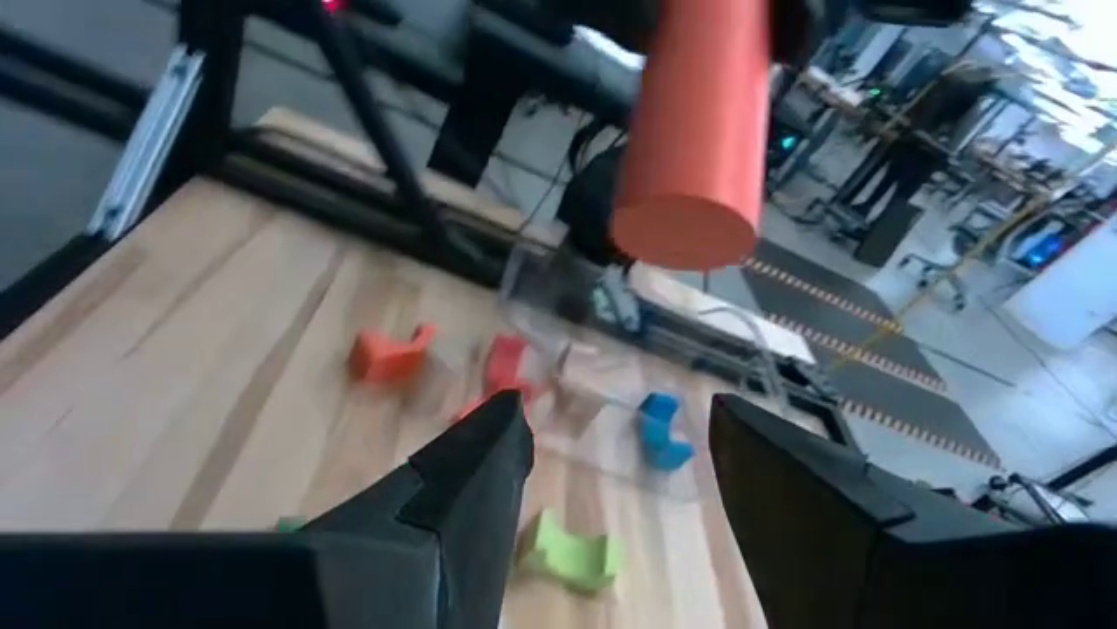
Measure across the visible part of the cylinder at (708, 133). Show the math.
Real span: about 2.7 cm
Edges: (630, 127), (767, 138)
Apparent span = sqrt((767 - 630)^2 + (138 - 127)^2) = 137 px
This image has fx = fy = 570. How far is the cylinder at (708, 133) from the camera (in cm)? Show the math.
Depth = focal length * real span / apparent span = 570 * 2.7 / 137 = 11.2 cm
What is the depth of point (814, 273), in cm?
383.3
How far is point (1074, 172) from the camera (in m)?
4.173
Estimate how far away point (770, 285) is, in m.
3.324
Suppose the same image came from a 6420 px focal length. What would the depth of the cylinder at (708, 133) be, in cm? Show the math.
Depth = focal length * real span / apparent span = 6420 * 2.7 / 137 = 126.5 cm
